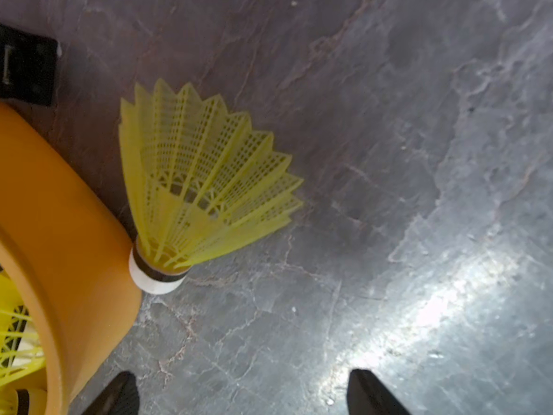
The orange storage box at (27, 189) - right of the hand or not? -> Nope.
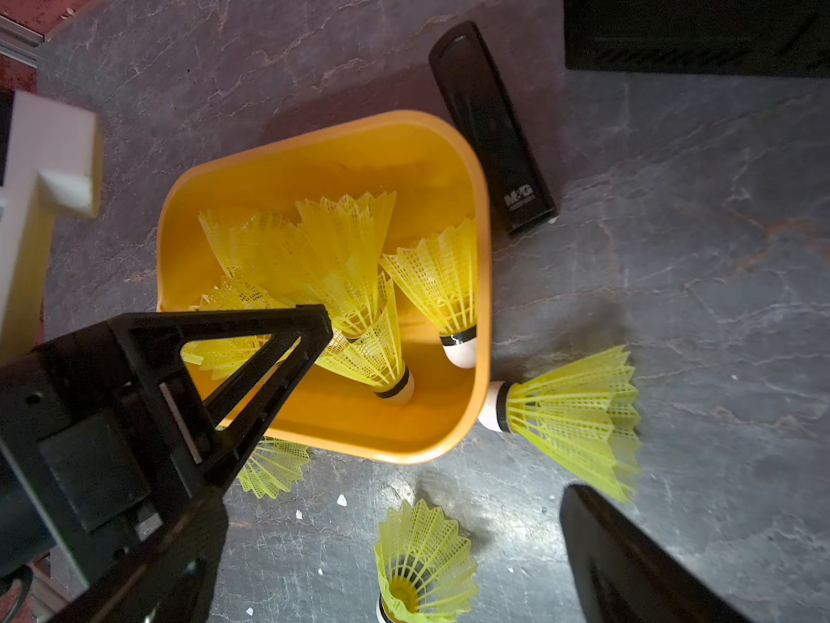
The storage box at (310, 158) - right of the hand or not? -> Nope.
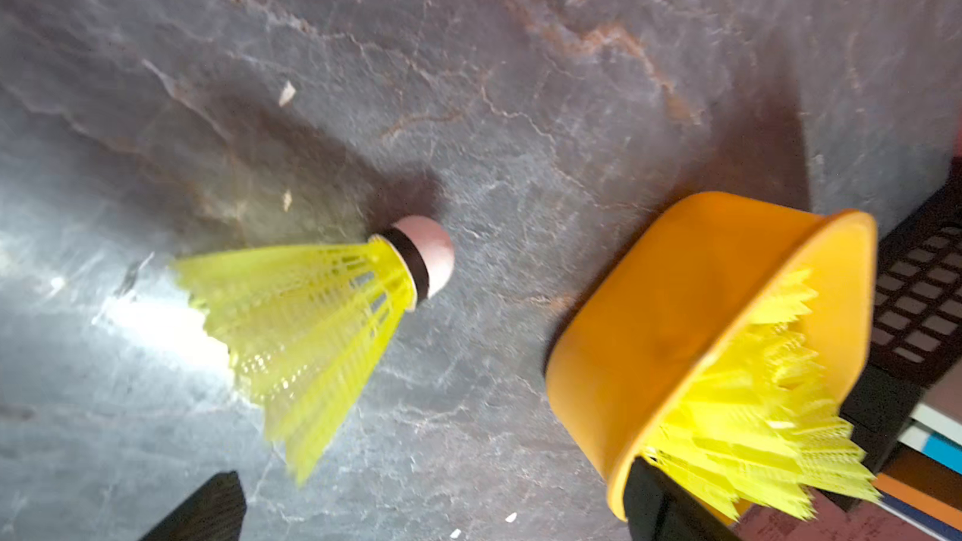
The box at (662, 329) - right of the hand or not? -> Yep.
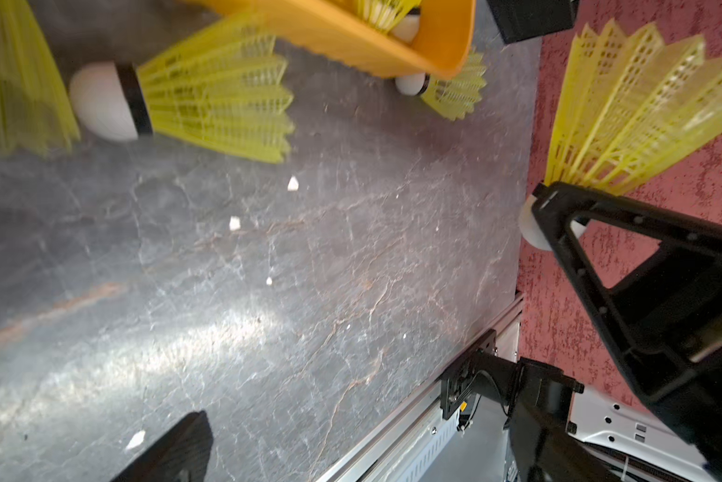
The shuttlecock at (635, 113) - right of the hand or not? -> Yep.
